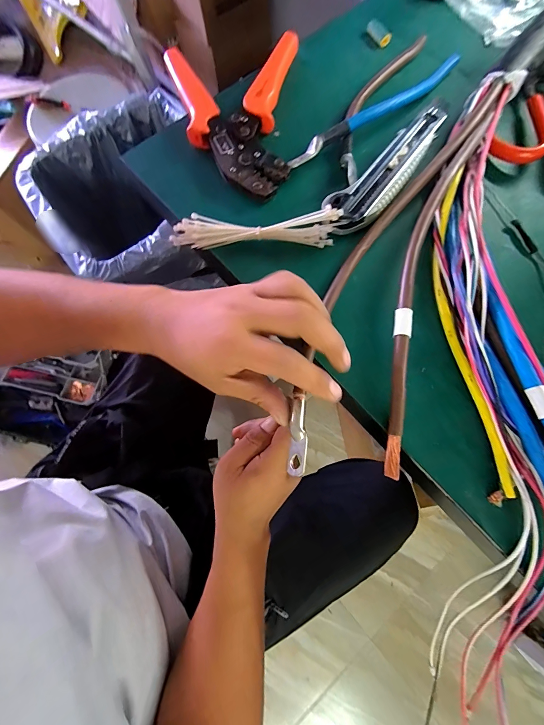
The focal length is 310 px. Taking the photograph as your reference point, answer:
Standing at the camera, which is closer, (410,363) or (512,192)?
(410,363)

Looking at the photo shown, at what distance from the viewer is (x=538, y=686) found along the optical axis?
81.7 centimetres

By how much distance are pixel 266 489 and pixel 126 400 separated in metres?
0.303

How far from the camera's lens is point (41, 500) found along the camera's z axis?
0.983 ft

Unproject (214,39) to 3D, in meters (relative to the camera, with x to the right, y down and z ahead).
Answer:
(-0.201, -1.123, 1.094)

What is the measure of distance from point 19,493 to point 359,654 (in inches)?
39.73

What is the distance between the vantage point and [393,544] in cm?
46.9

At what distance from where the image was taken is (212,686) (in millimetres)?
245

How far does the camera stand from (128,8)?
45.91 inches

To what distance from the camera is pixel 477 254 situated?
0.739 feet

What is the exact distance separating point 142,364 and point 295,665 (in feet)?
3.146

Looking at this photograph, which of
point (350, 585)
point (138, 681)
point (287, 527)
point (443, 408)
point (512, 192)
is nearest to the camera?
point (443, 408)

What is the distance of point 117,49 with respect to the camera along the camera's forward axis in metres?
1.182

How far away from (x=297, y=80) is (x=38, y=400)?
43.72 inches

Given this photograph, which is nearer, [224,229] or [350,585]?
[224,229]

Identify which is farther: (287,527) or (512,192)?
(287,527)

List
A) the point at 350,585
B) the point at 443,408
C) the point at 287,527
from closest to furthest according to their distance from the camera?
the point at 443,408, the point at 287,527, the point at 350,585

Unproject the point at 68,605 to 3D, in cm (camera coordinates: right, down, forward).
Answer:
(-15.5, 18.5, 24.0)

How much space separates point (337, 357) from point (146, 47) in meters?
1.377

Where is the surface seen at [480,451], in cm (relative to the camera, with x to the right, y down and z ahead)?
(14.3, 6.2, 21.7)

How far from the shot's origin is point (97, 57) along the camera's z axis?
58.07 inches

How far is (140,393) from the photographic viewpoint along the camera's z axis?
0.479 m

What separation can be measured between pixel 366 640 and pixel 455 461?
96.8 centimetres
